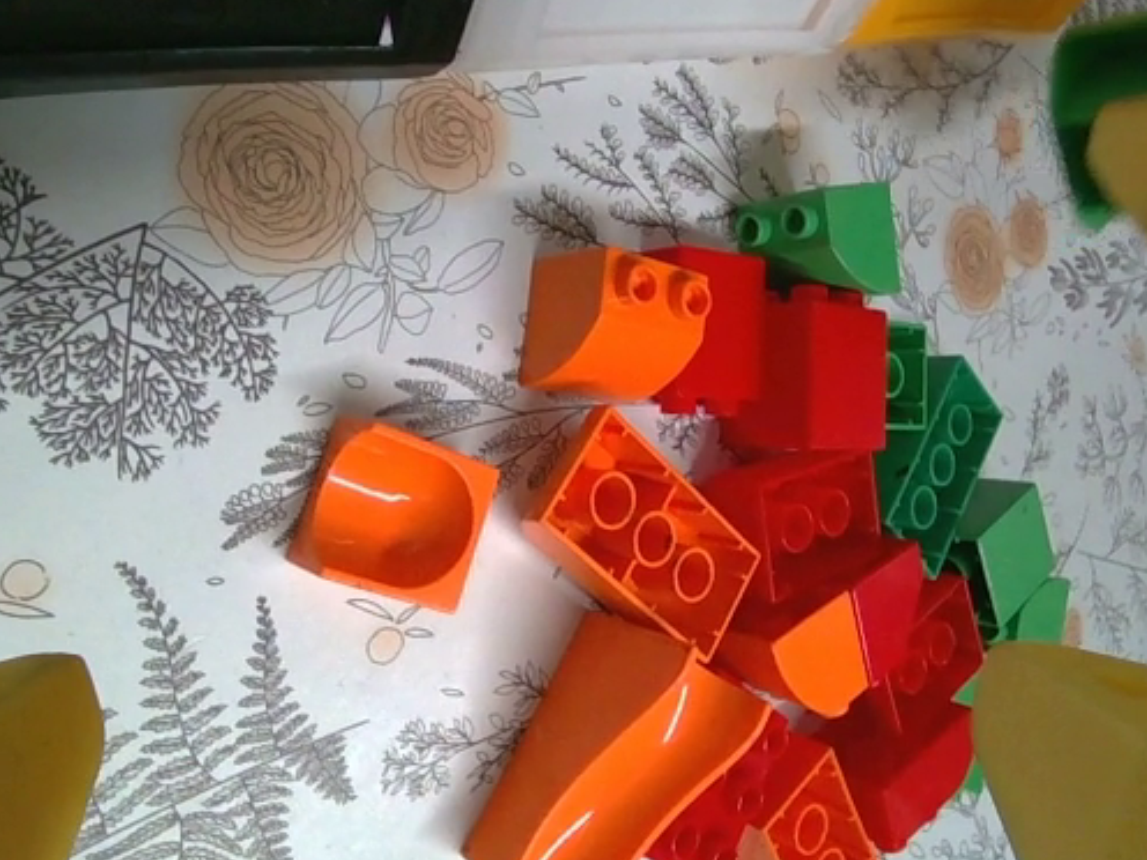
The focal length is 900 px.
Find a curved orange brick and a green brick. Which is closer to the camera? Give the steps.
Curved orange brick: at (637, 727), depth ≈ 19.5 cm
Green brick: at (831, 236), depth ≈ 23.5 cm
Depths: 19.5 < 23.5
Closer to the camera: curved orange brick
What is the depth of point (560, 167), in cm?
22.6
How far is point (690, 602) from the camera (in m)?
0.216
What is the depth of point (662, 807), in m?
0.206
